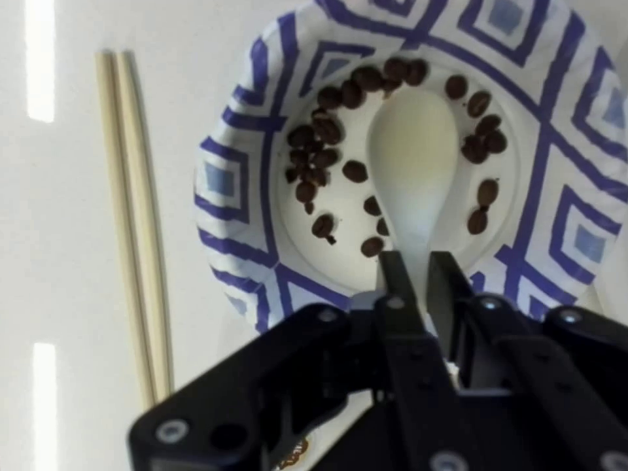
Relative to the camera, the spot at (519, 38) sits at a depth of 14.3 cm.
The spot at (123, 298) has a depth from the camera of 23.7 cm.
The distance from the camera to the spot at (449, 348) comes out to 14.0 cm.
The spot at (244, 23) lies at roughly 18.0 cm from the camera.
The camera is separated from the spot at (387, 218) by 19.0 cm.
Along the camera's viewing axis, the spot at (156, 133) is 20.0 cm out.
